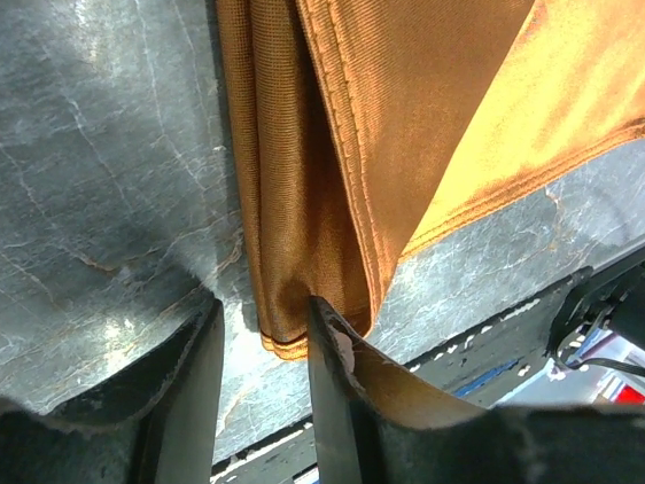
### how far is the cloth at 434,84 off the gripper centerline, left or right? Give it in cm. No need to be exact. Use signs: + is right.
5

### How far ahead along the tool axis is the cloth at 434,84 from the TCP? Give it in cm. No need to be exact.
5

